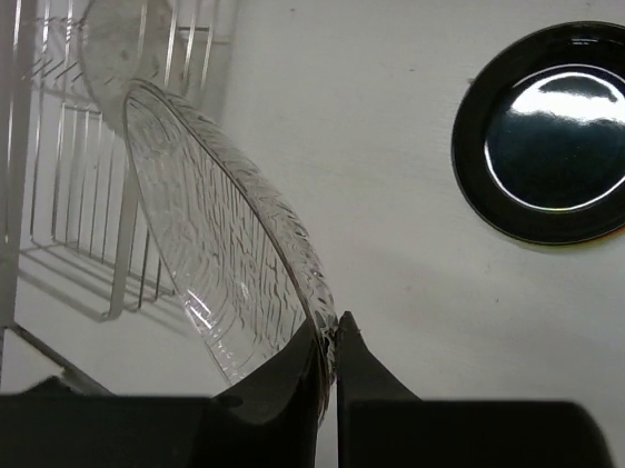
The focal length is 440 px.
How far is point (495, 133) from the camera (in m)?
0.326
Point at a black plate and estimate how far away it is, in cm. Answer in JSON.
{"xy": [574, 128], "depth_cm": 30.2}
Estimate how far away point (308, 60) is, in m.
0.430
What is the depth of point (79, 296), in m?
0.664
